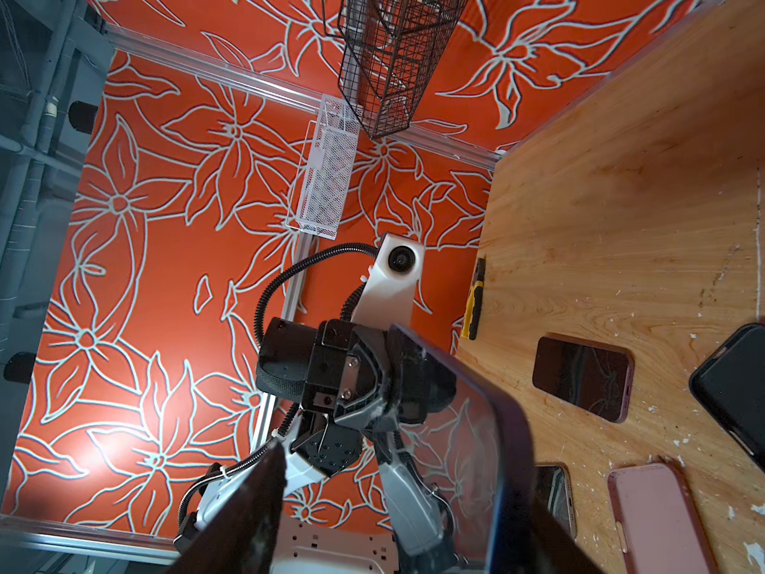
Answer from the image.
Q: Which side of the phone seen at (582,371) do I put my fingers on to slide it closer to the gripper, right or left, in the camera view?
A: Right.
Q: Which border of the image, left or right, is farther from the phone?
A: Left.
